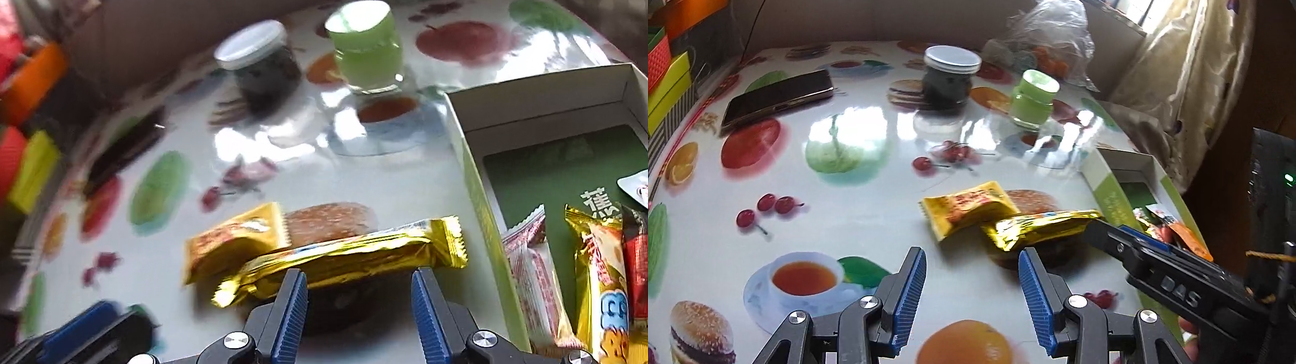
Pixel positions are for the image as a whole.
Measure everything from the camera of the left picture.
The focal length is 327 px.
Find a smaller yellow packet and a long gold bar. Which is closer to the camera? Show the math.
Smaller yellow packet: pixel (236, 243), depth ~ 18.4 cm
Long gold bar: pixel (353, 259), depth ~ 15.2 cm
Compare the depths: 15.2 < 18.4
Closer: long gold bar
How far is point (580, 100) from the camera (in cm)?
17.4
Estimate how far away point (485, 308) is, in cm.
13.8
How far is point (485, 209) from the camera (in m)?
0.133
